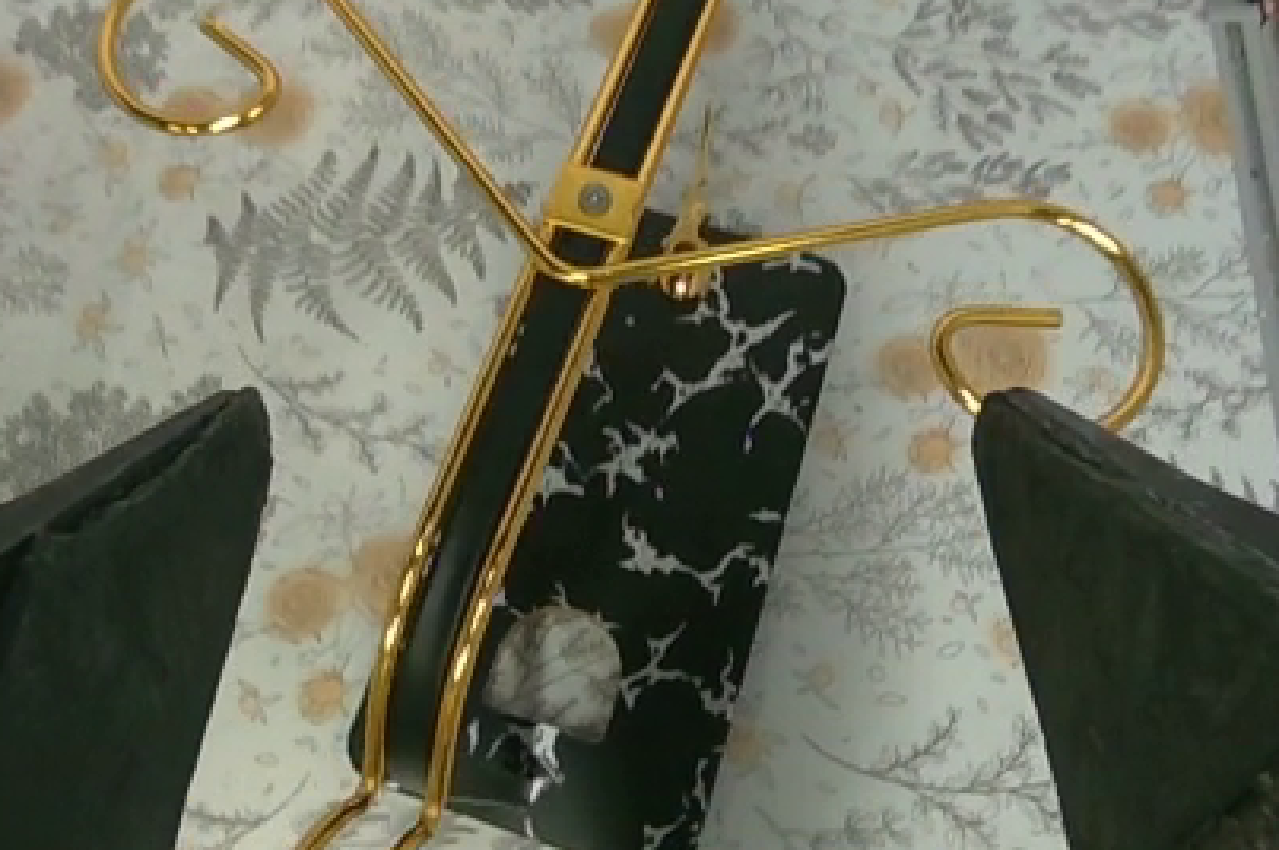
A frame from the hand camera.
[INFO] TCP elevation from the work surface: 0.39m.
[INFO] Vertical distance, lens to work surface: 0.53m.
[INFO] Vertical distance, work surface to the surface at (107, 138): 0.00m.
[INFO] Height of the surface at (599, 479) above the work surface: 0.02m.
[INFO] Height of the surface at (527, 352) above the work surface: 0.28m.
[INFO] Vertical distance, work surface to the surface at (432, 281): 0.00m.
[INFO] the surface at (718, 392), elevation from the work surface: 0.02m.
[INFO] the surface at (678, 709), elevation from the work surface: 0.02m.
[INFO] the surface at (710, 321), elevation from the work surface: 0.02m.
